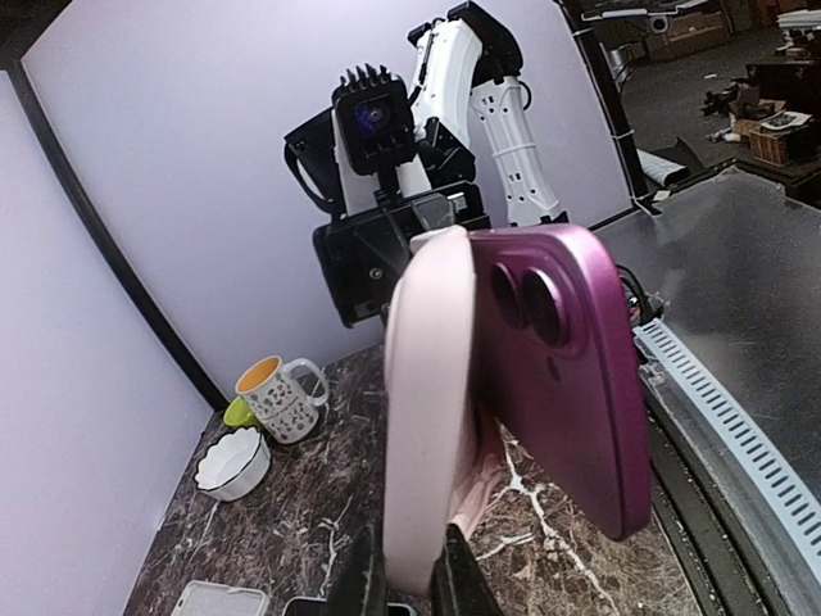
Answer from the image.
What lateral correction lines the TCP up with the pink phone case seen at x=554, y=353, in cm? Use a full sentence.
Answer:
Compared with the fingertips, the pink phone case seen at x=554, y=353 sits off to the side by 2.6 cm right.
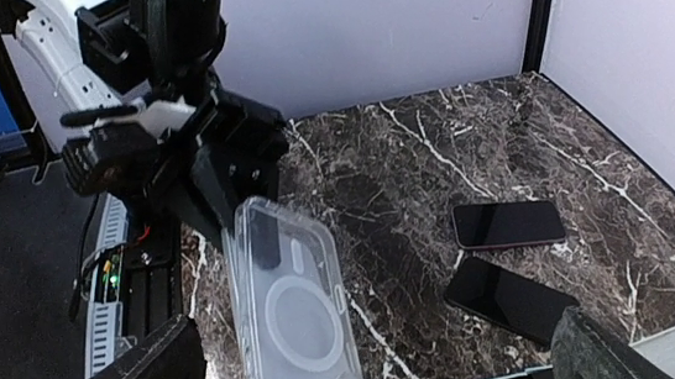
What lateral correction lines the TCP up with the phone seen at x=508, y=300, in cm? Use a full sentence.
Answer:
Compared with the fingertips, the phone seen at x=508, y=300 sits off to the side by 14.3 cm right.
